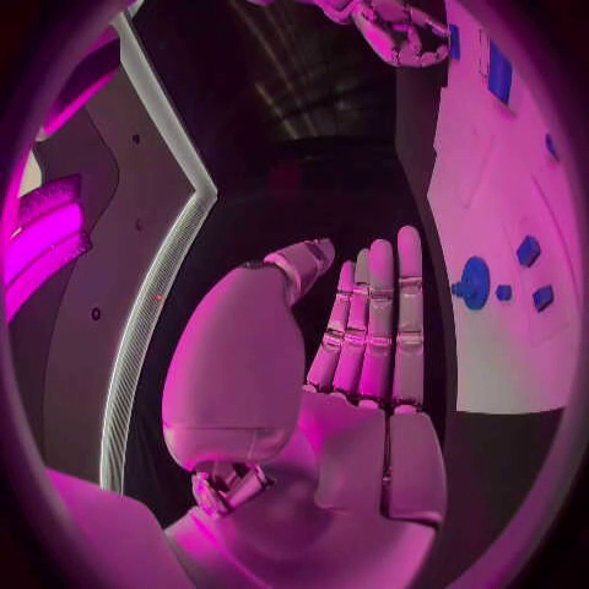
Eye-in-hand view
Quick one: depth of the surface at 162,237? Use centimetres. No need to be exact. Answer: approximately 126 cm
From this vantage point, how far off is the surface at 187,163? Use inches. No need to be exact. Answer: approximately 51 in
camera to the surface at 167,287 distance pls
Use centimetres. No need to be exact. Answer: approximately 130 cm
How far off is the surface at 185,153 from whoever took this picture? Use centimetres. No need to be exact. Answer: approximately 124 cm
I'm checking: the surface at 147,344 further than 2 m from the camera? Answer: no
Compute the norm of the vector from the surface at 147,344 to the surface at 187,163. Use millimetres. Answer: approximately 1476 mm
